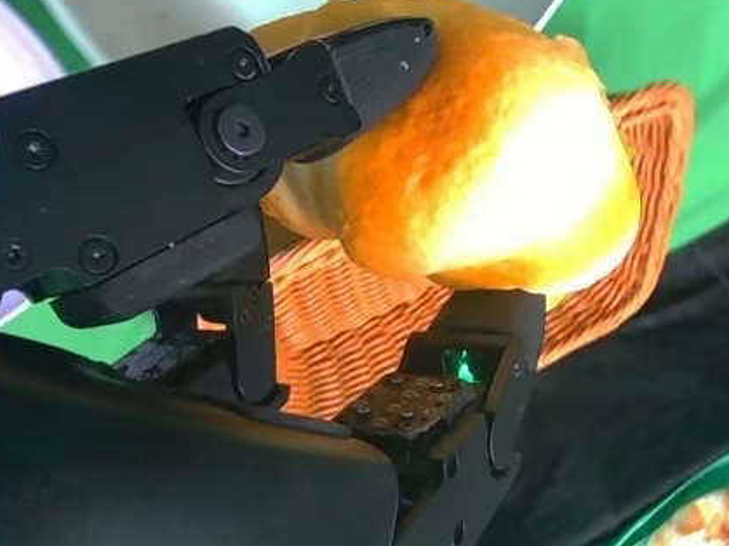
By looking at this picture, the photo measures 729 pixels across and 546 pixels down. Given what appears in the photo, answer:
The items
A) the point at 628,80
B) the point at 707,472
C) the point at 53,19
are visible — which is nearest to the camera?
the point at 53,19

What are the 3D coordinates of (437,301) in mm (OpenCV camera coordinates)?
(51, 20, 465)

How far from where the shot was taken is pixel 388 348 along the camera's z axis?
0.45 m

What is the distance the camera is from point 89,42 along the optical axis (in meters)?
0.20

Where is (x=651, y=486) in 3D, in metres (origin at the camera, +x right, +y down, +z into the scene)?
(0.356, 0.265, 0.803)

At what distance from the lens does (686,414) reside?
0.84m

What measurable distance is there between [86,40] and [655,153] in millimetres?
305

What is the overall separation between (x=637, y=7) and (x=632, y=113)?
109mm

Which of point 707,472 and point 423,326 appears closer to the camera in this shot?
point 423,326

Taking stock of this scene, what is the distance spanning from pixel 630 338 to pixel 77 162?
0.95 m

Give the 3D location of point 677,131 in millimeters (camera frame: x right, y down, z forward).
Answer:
(169, -76, 357)

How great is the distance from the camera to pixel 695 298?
0.94 m

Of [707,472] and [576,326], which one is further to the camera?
[707,472]

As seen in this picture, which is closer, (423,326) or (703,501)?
(423,326)

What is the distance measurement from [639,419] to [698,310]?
19.5 cm

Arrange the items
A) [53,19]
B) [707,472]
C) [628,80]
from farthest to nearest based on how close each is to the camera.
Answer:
[707,472], [628,80], [53,19]

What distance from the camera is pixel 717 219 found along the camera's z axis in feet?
1.95

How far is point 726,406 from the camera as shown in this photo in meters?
0.84

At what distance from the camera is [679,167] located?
379 mm

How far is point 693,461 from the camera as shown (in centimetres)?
80.6

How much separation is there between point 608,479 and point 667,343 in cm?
21.8

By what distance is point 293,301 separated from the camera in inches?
16.02

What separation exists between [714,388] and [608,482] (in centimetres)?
19.5
